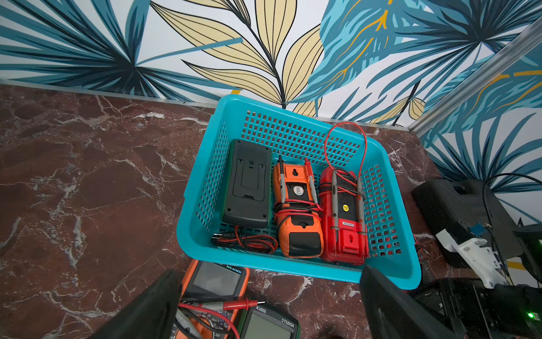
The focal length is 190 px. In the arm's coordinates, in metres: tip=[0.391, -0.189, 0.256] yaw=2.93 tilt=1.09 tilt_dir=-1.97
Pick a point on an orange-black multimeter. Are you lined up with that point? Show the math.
Orange-black multimeter: at (213, 281)
Going straight down, the gripper lands at: (220, 293)
Gap right in the image: about -0.011 m
Gap up in the image: about 0.013 m
Image right, in the arm's axes = (cos(yaw), sin(yaw)) = (cos(2.93), sin(2.93)) = (-0.978, 0.210)
Image up, in the arm's axes = (-sin(yaw), cos(yaw)) = (-0.210, -0.978)
Move = gap right * image right + gap up * image up = -0.011 * (-0.978, 0.210) + 0.013 * (-0.210, -0.978) = (0.008, -0.015) m
Goal = tip + move = (0.391, -0.189) + (0.008, -0.015) = (0.399, -0.204) m
Distance to move = sqrt(0.008^2 + (-0.015)^2) = 0.017 m
Lined up (within 0.02 m)? 0.017 < 0.02, so yes
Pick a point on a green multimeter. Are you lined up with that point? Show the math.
Green multimeter: at (264, 323)
Going straight down, the gripper lands at: (220, 293)
Gap right in the image: about 0.066 m
Gap up in the image: about -0.032 m
Image right, in the arm's axes = (cos(yaw), sin(yaw)) = (cos(2.93), sin(2.93)) = (-0.978, 0.210)
Image up, in the arm's axes = (-sin(yaw), cos(yaw)) = (-0.210, -0.978)
Move = gap right * image right + gap up * image up = 0.066 * (-0.978, 0.210) + (-0.032) * (-0.210, -0.978) = (-0.058, 0.045) m
Goal = tip + move = (0.391, -0.189) + (-0.058, 0.045) = (0.333, -0.144) m
Distance to move = sqrt((-0.058)^2 + 0.045^2) = 0.073 m
Lined up (within 0.02 m)? 0.073 >= 0.02, so no
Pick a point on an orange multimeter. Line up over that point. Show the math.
Orange multimeter: at (296, 206)
Going straight down, the gripper lands at: (220, 293)
Gap right in the image: about 0.115 m
Gap up in the image: about 0.126 m
Image right, in the arm's axes = (cos(yaw), sin(yaw)) = (cos(2.93), sin(2.93)) = (-0.978, 0.210)
Image up, in the arm's axes = (-sin(yaw), cos(yaw)) = (-0.210, -0.978)
Move = gap right * image right + gap up * image up = 0.115 * (-0.978, 0.210) + 0.126 * (-0.210, -0.978) = (-0.139, -0.099) m
Goal = tip + move = (0.391, -0.189) + (-0.139, -0.099) = (0.252, -0.288) m
Distance to move = sqrt((-0.139)^2 + (-0.099)^2) = 0.171 m
Already lined up (within 0.02 m)? 0.171 >= 0.02, so no
